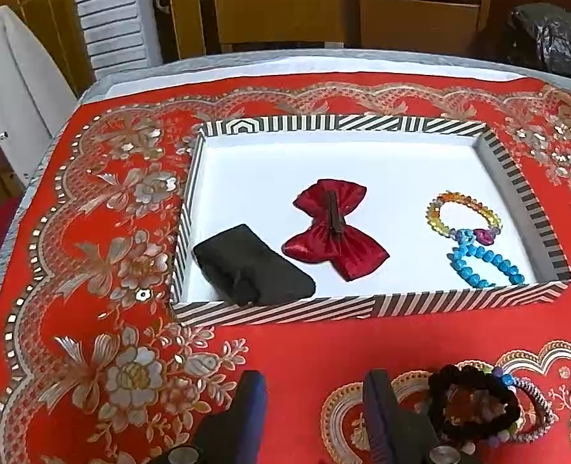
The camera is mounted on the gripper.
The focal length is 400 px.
1. Which one is closer to the lens, point (100, 187) or point (317, 376), in this image?
A) point (100, 187)
B) point (317, 376)
B)
2. What distance is point (239, 48) from the camera at?
A) 145.1 cm
B) 72.2 cm
C) 102.4 cm
D) 205.6 cm
C)
3. Range to point (199, 320)?
A) 13.0 cm
B) 28.6 cm
C) 62.9 cm
D) 5.9 cm
B)
4. Which is the closer of the two, point (415, 62) or point (73, 100)?
A) point (415, 62)
B) point (73, 100)
A)
